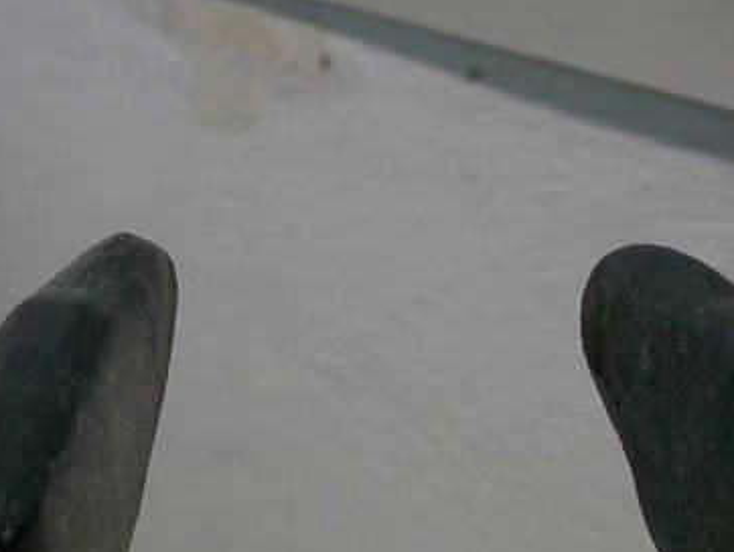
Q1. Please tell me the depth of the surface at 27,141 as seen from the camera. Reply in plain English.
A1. From the lens, the surface at 27,141 is about 0.397 metres away.

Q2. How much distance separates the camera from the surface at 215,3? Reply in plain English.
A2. The camera is separated from the surface at 215,3 by 0.267 metres.

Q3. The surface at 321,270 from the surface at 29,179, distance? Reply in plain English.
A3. The Euclidean distance from the surface at 321,270 to the surface at 29,179 measures 0.213 metres.

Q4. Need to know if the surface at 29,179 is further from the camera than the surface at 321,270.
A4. Yes.

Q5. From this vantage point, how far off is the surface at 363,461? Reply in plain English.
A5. The surface at 363,461 has a depth from the camera of 0.295 metres.

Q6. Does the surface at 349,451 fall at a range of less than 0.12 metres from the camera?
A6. No.

